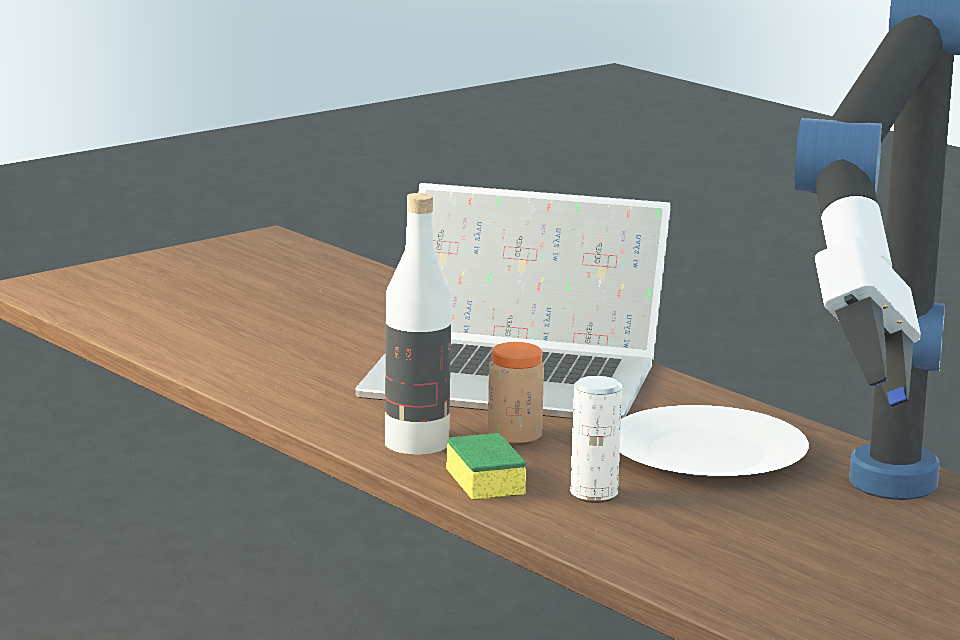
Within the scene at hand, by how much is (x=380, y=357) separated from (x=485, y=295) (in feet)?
0.538

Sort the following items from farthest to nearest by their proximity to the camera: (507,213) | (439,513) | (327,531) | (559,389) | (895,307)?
(327,531) → (507,213) → (559,389) → (439,513) → (895,307)

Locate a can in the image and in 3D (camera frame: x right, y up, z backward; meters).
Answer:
(596, 439), at (0.128, -0.132, -2.691)

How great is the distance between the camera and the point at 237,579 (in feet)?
15.271

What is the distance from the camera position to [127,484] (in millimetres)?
5104

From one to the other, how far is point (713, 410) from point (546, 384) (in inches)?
8.77

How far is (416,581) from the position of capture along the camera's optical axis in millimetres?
4663

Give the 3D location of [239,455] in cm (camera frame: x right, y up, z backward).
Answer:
(-51.9, -29.2, -527.7)

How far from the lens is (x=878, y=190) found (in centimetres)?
754.3

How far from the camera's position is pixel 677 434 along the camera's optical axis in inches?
114.96

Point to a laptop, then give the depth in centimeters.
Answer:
(546, 288), 320.9 centimeters

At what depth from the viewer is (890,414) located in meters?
2.737

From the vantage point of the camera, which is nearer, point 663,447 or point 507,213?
point 663,447

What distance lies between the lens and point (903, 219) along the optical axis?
105.20 inches

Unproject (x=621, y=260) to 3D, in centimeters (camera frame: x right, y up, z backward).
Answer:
(18.5, 7.8, -319.6)

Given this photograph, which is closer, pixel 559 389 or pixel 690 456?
pixel 690 456

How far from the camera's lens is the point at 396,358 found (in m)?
2.824

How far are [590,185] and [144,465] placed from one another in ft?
8.693

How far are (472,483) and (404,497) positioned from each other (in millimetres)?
90
